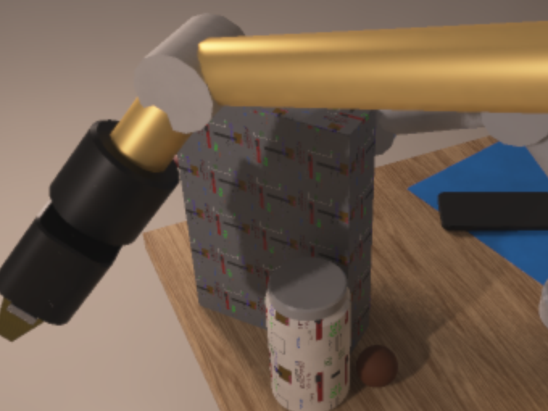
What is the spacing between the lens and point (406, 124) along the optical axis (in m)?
0.884

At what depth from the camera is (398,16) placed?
284.2 cm

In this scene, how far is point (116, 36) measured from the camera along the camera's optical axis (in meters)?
2.790

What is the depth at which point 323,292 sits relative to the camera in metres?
0.762

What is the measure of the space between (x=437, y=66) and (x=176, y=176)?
24.7 cm

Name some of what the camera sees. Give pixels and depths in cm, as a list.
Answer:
- jar (308, 334): 75.9 cm
- ball (376, 366): 83.1 cm

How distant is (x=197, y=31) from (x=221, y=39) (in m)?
0.026

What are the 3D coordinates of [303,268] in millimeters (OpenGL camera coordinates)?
(28, -58, -788)

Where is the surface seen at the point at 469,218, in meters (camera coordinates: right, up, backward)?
(0.245, -0.016, -1.046)

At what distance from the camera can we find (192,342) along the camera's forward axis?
92.9 centimetres

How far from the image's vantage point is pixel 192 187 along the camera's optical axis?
853 millimetres

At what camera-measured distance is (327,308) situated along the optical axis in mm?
749

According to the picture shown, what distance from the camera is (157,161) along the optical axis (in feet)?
1.904
